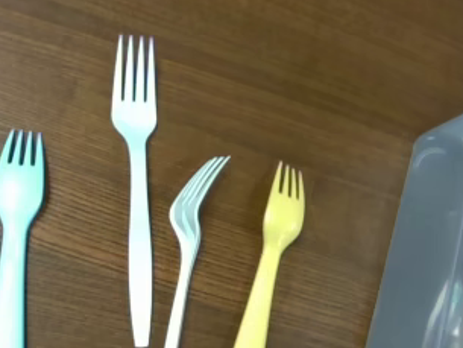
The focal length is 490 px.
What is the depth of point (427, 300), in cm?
28.5
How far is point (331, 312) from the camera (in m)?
0.313
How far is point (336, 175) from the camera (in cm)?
33.2
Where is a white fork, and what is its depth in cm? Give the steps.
Location: (132, 94)
Edges: (133, 55), (133, 342)
Apparent size = 342 − 55 = 287 px
Physical size ≈ 17.3 cm
Distance = focal length × physical size ÷ apparent size = 490 × 17.3 ÷ 287 = 29.5 cm
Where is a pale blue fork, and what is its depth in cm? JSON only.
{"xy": [18, 181], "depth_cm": 26.4}
